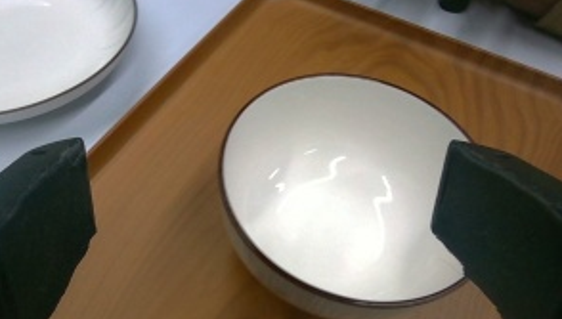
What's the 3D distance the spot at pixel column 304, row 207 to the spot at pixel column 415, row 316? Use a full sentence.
The segment joining the spot at pixel column 304, row 207 and the spot at pixel column 415, row 316 has a length of 7.6 centimeters.
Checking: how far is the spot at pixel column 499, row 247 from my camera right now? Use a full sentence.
The camera is separated from the spot at pixel column 499, row 247 by 8.3 centimeters.
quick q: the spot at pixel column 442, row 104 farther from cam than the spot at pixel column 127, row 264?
yep
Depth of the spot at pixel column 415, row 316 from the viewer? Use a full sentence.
From the viewpoint of this photo, the spot at pixel column 415, row 316 is 21.0 centimeters away.
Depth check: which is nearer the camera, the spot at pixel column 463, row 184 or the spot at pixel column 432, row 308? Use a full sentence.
Comparing the spot at pixel column 463, row 184 with the spot at pixel column 432, row 308, the nearer to the camera is the spot at pixel column 463, row 184.
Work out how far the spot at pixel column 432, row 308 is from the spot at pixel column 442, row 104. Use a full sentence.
The straight-line distance between the spot at pixel column 432, row 308 and the spot at pixel column 442, row 104 is 14.9 centimeters.
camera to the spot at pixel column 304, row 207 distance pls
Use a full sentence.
The spot at pixel column 304, row 207 appears at a camera distance of 22.0 centimeters.
